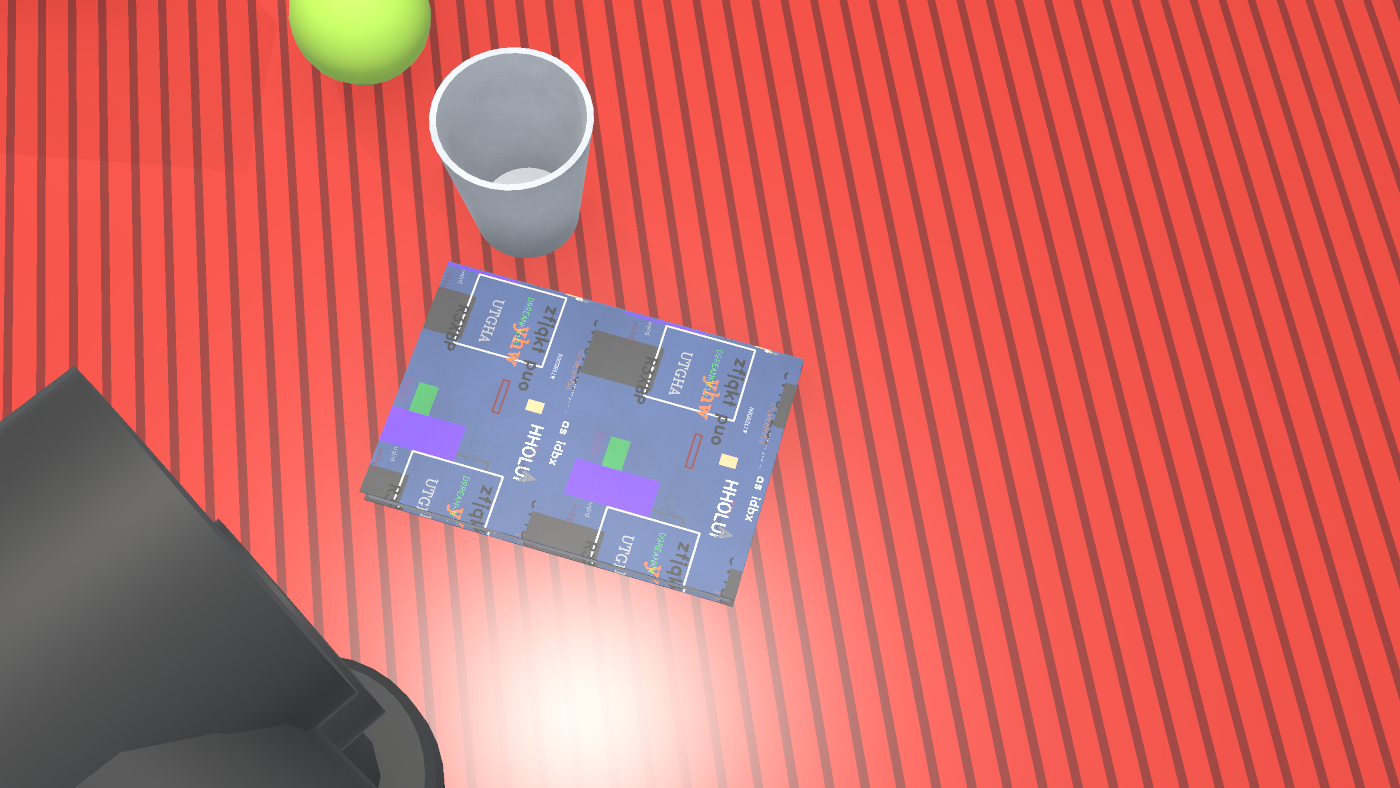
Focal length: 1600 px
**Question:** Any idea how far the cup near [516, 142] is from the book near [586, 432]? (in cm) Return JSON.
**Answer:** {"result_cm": 14.9}

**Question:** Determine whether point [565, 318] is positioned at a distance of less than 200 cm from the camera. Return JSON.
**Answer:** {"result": true}

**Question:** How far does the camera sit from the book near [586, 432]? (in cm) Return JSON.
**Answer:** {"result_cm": 73.1}

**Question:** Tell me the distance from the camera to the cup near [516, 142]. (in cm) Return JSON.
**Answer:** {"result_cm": 77.1}

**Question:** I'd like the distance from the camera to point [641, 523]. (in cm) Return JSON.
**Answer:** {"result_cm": 71.5}

